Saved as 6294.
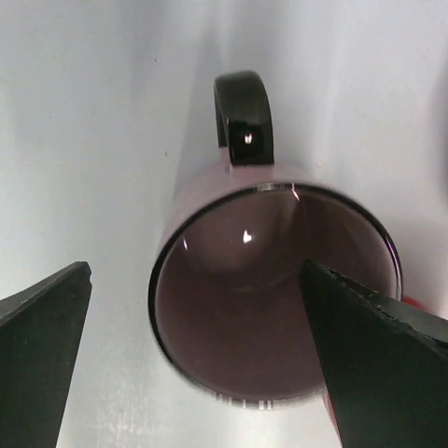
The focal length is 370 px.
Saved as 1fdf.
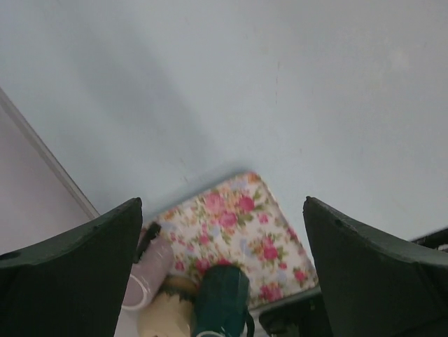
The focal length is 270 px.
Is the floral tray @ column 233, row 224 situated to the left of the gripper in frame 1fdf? no
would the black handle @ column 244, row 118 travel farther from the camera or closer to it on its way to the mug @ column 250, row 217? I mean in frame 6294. farther
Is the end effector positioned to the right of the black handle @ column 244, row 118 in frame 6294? no
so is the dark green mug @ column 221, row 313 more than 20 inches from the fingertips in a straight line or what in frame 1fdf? no
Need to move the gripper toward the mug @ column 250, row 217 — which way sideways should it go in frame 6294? right
